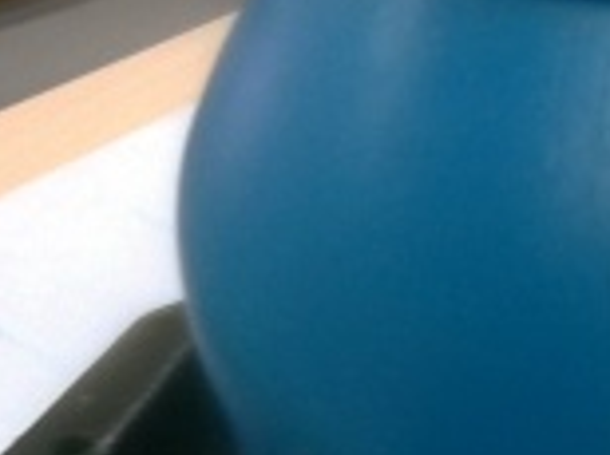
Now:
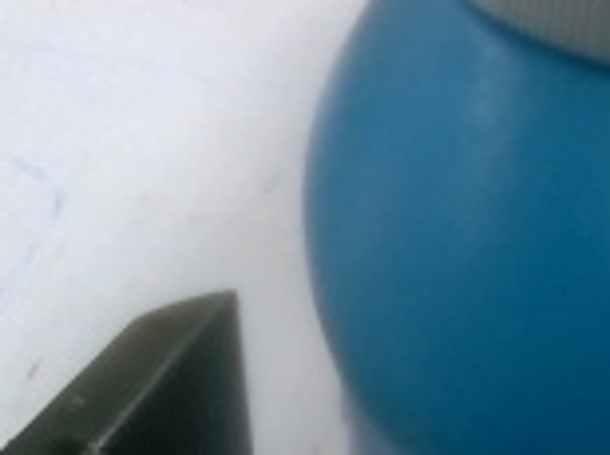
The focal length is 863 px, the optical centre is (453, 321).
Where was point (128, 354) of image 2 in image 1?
on the gripper
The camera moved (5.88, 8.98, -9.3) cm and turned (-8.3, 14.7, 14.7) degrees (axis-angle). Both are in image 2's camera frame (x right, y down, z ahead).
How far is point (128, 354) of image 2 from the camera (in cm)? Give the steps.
In image 1: it moves with the camera, so can't triangulate
Estimated depth ≈ 8.6 cm
